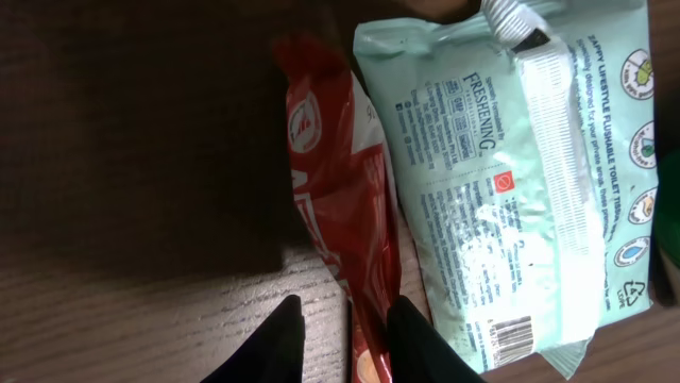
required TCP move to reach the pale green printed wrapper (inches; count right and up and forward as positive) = [1.0, 2.4, 0.9]
